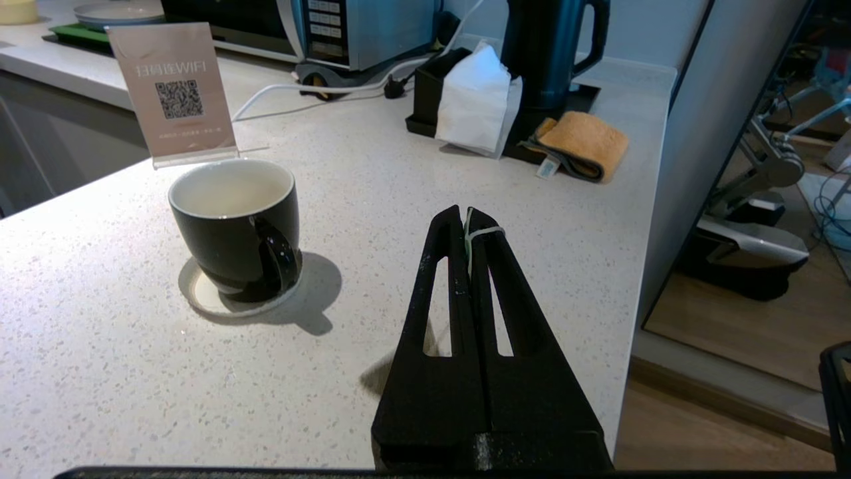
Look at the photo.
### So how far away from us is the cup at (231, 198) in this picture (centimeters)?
36.2 cm

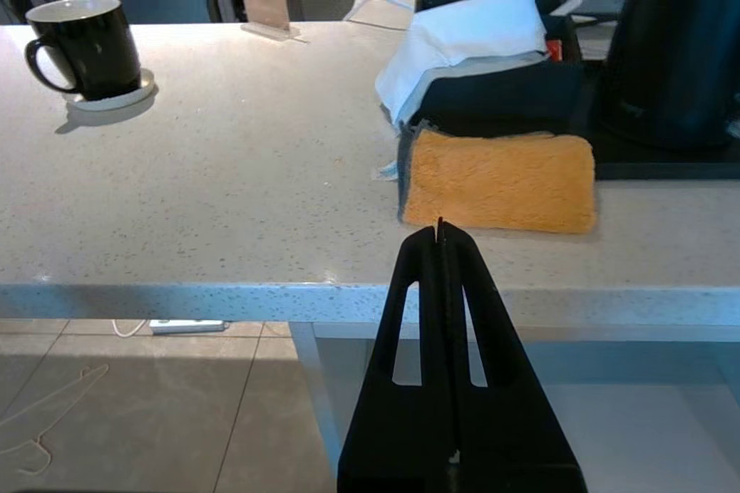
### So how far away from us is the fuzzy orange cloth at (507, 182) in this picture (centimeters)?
33.9 cm

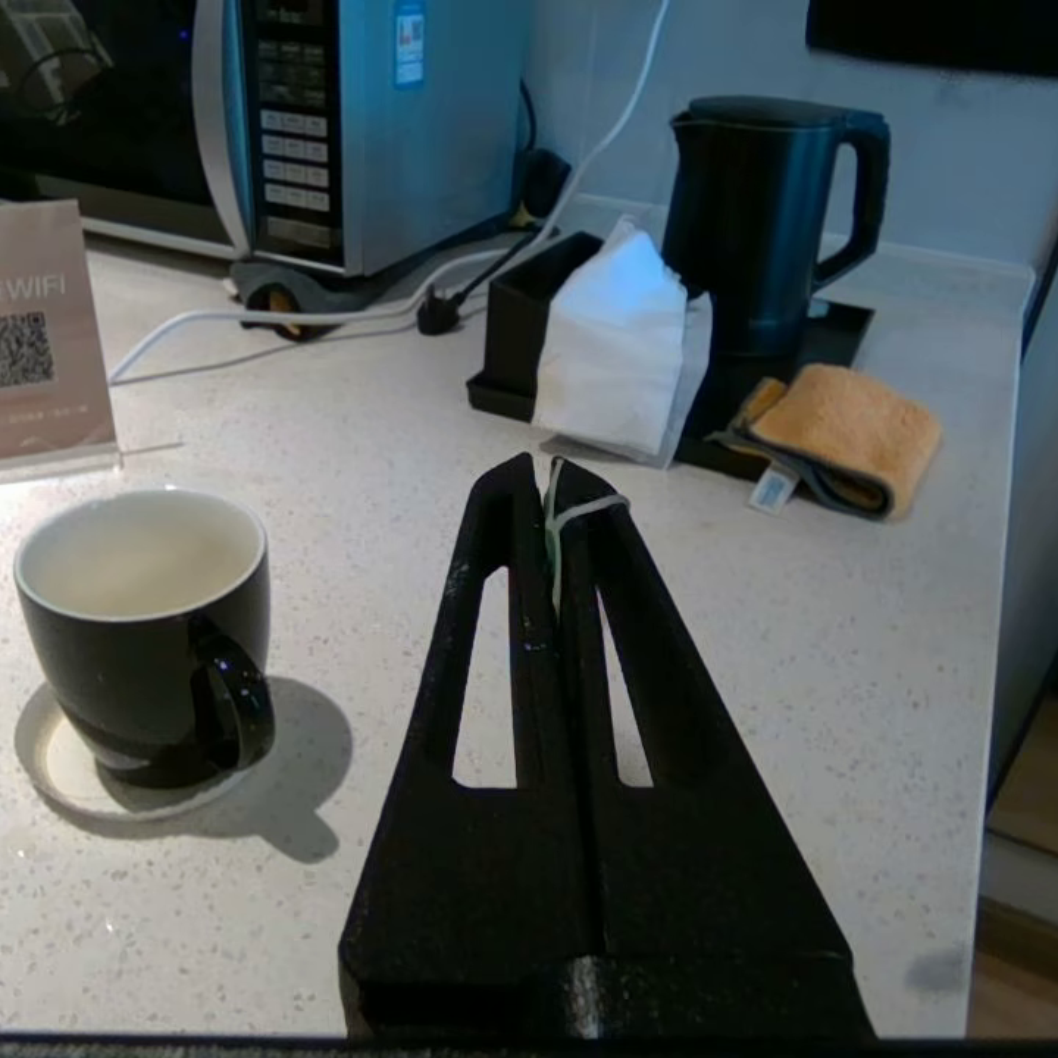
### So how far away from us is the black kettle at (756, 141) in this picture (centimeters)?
69.1 cm

